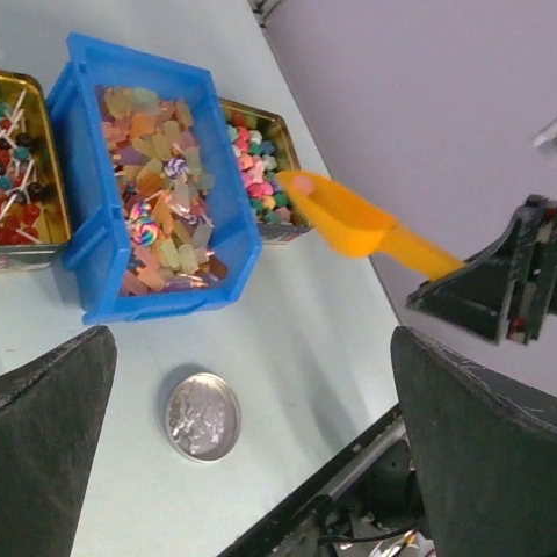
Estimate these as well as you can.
(1) From the jaws, how far left or right is the scoop at (360, 229)?
A) left: 89mm
B) right: 89mm
Solution: B
(2) From the jaws, how far left or right is the blue bin at (103, 64)?
A) left: 136mm
B) right: 136mm
Solution: A
(3) Distance from the jaw tips to the scoop at (360, 229) along the approach axis?
A) 212mm
B) 316mm
Solution: A
(4) how far do the fingers have to go forward to get to the blue bin at (103, 64)
A) 360mm
B) 551mm
Solution: A
